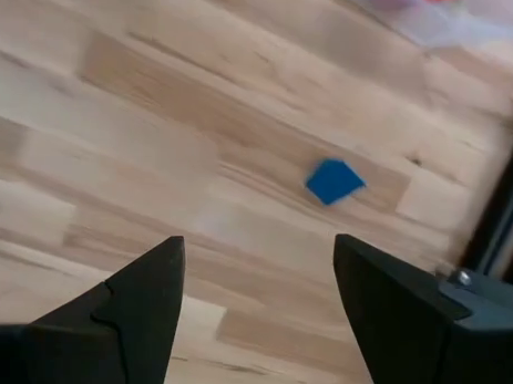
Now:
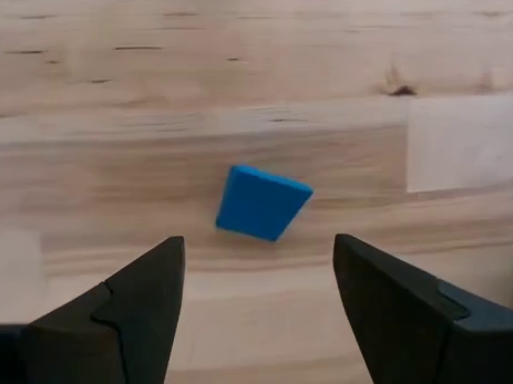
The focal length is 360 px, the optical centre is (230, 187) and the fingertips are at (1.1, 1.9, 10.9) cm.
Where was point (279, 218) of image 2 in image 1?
[339, 194]
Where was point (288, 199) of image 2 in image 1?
[350, 183]
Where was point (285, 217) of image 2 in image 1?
[342, 194]
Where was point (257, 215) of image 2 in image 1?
[329, 186]
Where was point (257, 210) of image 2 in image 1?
[332, 185]
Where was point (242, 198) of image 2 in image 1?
[326, 174]
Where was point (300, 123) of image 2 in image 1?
[366, 154]
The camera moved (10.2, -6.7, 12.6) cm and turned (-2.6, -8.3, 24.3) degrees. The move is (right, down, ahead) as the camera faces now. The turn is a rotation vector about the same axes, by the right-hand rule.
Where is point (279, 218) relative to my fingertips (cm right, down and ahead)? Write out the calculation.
Match in image 1: (339, 194)
Lens distortion: small
With the camera's turn undone = (339, 194) rotated by (2.6, 8.3, -24.3) degrees = (387, 119)
Shift in x = 387 - 279 = 108 px
Pixels from centre = 387 - 230 = 157 px
Depth = (focal length * move right - pixels from centre * move ahead) / shift = (360 * 10.2 - 157 * 12.6) / 108 = (3672 - 1978.2) / 108 = 1693.8 / 108 = 15.7 cm
Right of the camera = (x - centre x) * depth / focal length = (279 - 230) * 15.7 / 360 = 2.1 cm
Down from the camera = (y - centre y) * depth / focal length = (218 - 187) * 15.7 / 360 = 1.4 cm
From the fingertips = (right, down, depth) - fingertips = (2.1, 1.4, 15.7) - (1.1, 1.9, 10.9) = (1.0, -0.5, 4.8) cm
Between the fingers? no
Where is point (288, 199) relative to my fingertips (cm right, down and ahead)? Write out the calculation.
Match in image 1: (350, 183)
Lens distortion: small
With the camera's turn undone = (350, 183) rotated by (2.6, 8.3, -24.3) degrees = (394, 103)
Shift in x = 394 - 288 = 106 px
Pixels from centre = 394 - 230 = 164 px
Depth = (focal length * move right - pixels from centre * move ahead) / shift = (360 * 10.2 - 164 * 12.6) / 106 = (3672 - 2066.4) / 106 = 1605.6 / 106 = 15.1 cm
Right of the camera = (x - centre x) * depth / focal length = (288 - 230) * 15.1 / 360 = 2.4 cm
Down from the camera = (y - centre y) * depth / focal length = (199 - 187) * 15.1 / 360 = 0.5 cm
From the fingertips = (right, down, depth) - fingertips = (2.4, 0.5, 15.1) - (1.1, 1.9, 10.9) = (1.3, -1.4, 4.2) cm
Between the fingers? no
